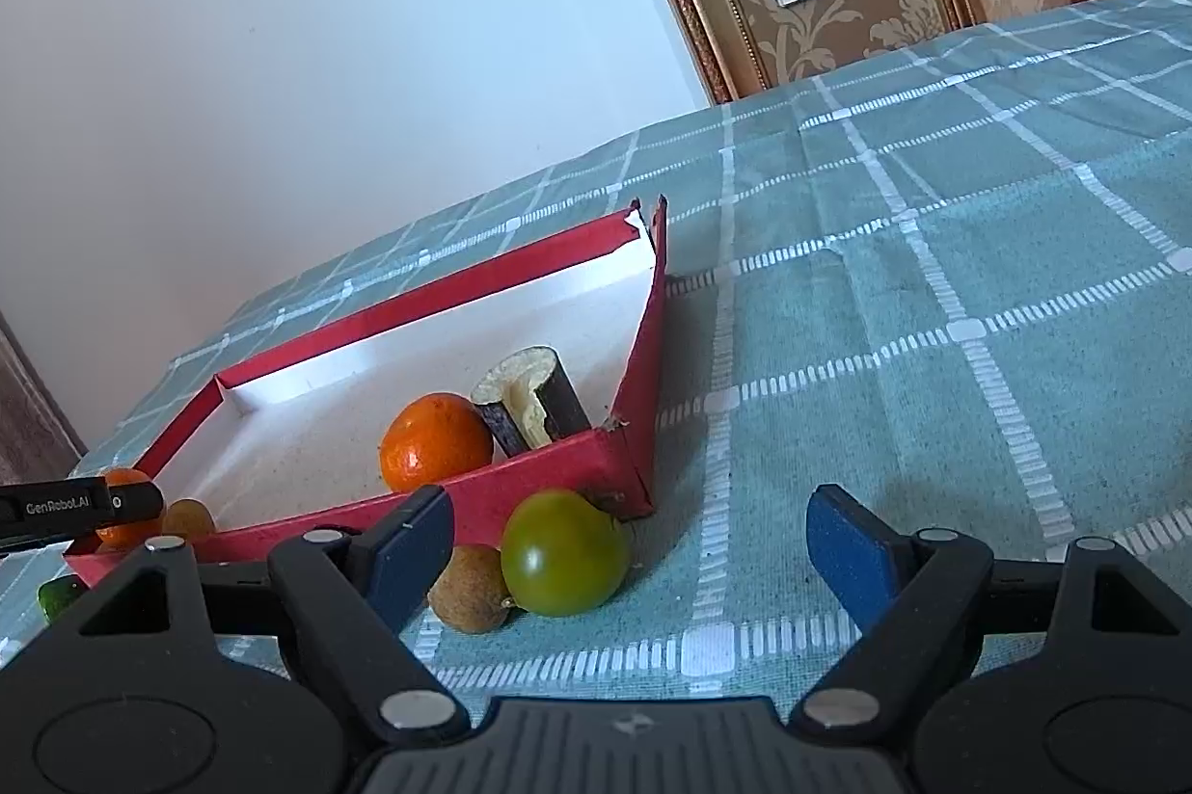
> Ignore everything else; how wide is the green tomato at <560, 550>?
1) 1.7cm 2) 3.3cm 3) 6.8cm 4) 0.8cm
2
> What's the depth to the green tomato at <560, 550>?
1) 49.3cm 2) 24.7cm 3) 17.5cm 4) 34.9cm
3
